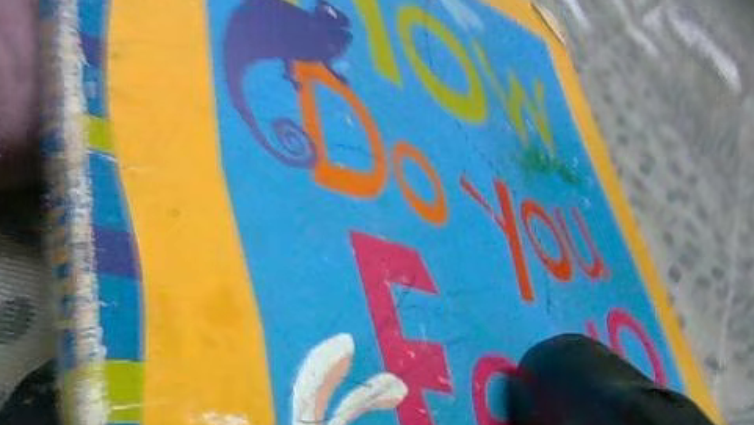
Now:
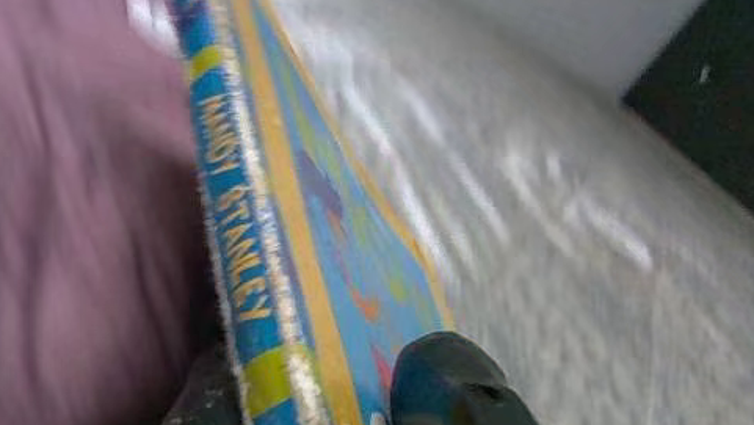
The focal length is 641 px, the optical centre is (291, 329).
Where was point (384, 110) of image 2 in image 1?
out of view
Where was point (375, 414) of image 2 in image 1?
moved
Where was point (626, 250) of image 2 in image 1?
[714, 66]
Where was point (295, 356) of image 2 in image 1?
moved
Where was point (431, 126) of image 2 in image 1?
out of view
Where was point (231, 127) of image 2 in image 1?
moved
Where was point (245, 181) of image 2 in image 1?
moved
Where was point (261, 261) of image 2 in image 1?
moved
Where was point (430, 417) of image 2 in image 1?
on the gripper
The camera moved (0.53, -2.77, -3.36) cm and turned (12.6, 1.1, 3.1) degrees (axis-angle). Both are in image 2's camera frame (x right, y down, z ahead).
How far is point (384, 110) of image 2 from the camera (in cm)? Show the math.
Match in image 1: out of view, so can't triangulate
Depth ≈ 42.5 cm
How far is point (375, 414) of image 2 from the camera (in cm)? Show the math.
Match in image 1: it moved, so can't triangulate
Depth ≈ 8.2 cm
